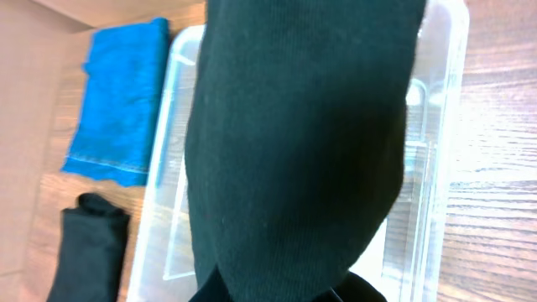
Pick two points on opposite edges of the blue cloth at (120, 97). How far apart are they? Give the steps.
Real size ≈ 27.6 cm
Edge pixels: (103, 178), (136, 24)
Size in pixels = √((136 − 103)² + (178 − 24)²) = 157 px
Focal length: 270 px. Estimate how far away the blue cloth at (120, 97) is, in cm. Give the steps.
Depth = focal length × real size ÷ size in pixels = 270 × 27.6 ÷ 157 = 47.5 cm
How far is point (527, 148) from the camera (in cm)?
25.5
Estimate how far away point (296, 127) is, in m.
0.07
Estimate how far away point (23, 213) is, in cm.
68.5
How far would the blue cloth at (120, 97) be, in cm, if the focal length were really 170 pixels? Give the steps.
Depth = focal length × real size ÷ size in pixels = 170 × 27.6 ÷ 157 = 29.9 cm
